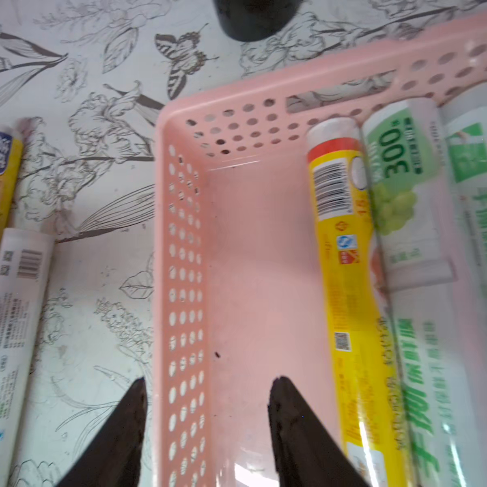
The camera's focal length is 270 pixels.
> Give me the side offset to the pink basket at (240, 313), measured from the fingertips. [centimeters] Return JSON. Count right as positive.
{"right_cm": 2.4}
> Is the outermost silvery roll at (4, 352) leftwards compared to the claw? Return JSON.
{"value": true}
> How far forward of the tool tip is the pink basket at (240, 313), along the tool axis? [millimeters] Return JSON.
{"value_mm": 123}
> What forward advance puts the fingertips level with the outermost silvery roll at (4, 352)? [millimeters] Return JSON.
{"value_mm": 128}
